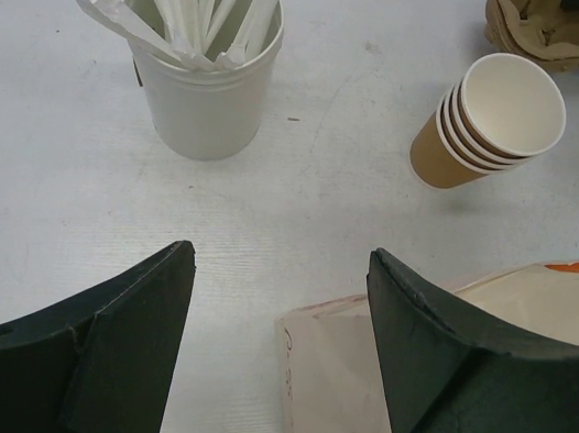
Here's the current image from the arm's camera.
Query: Depth estimate for the kraft cup at (512, 106), please. No need to be exact. Don't use digits.
Result: Thirty-five centimetres.
Query: Where is the kraft cup at (512, 106) left-right relative to the gripper fingers, and how far? No need to be exact. Don't use digits.
Result: Right by eighteen centimetres.
